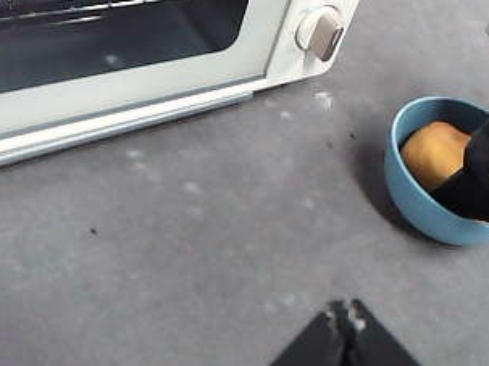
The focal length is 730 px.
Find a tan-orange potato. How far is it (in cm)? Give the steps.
Location: (433, 152)
Opposite edges: (413, 175), (459, 129)
Apparent size = sqrt((459 - 413)^2 + (175 - 129)^2) = 65 px
Real size ≈ 4.9 cm
Distance from the camera = focal length * real size / apparent size = 730 * 4.9 / 65 = 55.0 cm
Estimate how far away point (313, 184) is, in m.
0.53
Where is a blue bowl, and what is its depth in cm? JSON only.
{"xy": [420, 213], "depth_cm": 49.7}
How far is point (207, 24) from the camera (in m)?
0.46
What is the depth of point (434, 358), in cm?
46.2
